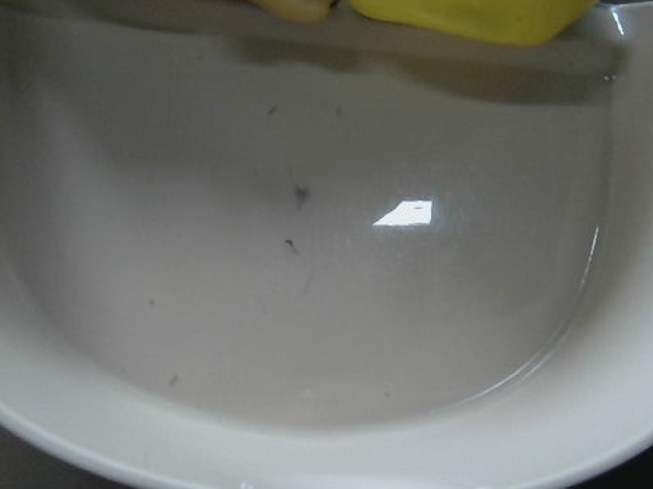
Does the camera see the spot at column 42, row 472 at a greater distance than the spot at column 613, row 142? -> No.
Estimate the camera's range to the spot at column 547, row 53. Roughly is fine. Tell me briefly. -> The spot at column 547, row 53 has a depth from the camera of 240mm.
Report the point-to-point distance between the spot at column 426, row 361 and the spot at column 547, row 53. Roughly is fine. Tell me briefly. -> Straight-line distance, the spot at column 426, row 361 to the spot at column 547, row 53: 120mm.
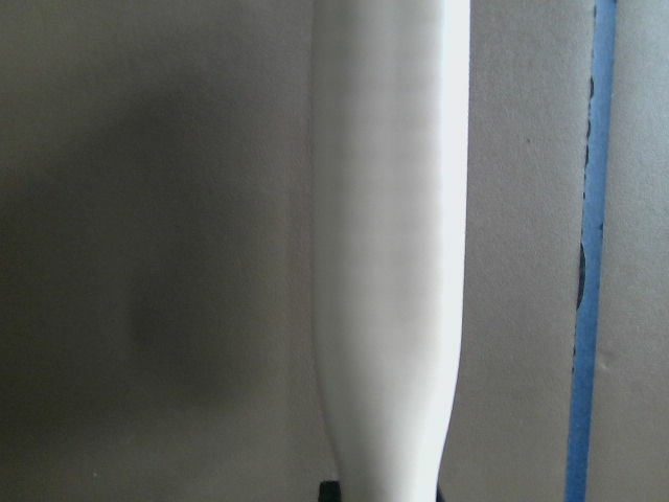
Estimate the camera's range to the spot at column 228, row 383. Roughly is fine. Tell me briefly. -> The spot at column 228, row 383 has a depth from the camera of 197mm.
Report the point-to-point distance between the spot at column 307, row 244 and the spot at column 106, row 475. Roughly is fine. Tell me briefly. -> Straight-line distance, the spot at column 307, row 244 to the spot at column 106, row 475: 123mm.
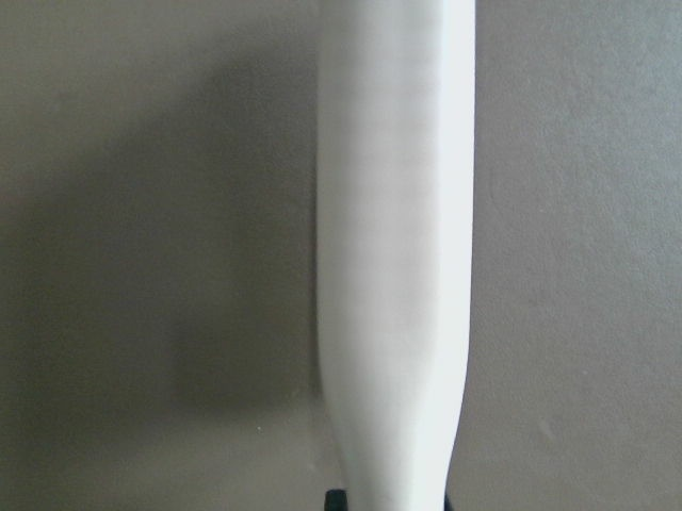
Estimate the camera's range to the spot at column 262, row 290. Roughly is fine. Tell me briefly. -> The spot at column 262, row 290 has a depth from the camera of 193mm.
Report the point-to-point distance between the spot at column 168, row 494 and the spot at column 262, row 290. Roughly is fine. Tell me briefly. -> Straight-line distance, the spot at column 168, row 494 to the spot at column 262, row 290: 88mm.
